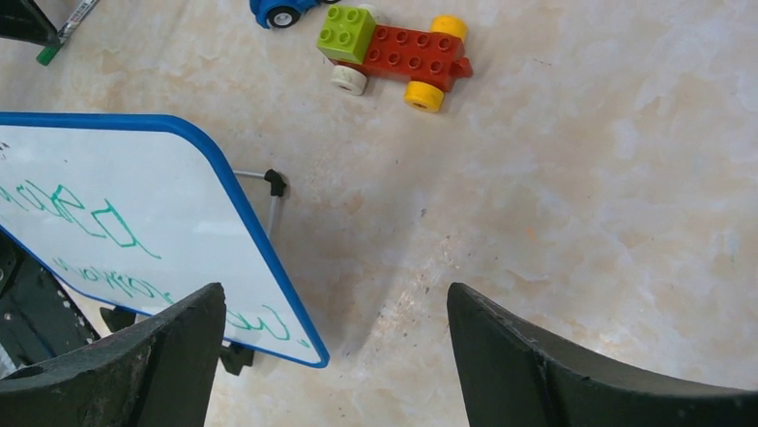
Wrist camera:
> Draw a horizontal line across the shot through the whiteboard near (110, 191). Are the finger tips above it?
No.
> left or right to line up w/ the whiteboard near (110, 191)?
Left, as far as I can tell.
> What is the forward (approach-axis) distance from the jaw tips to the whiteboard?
Looks like 8.6 cm.
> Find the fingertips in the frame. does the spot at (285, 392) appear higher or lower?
In the frame, the spot at (285, 392) appears lower than the fingertips.
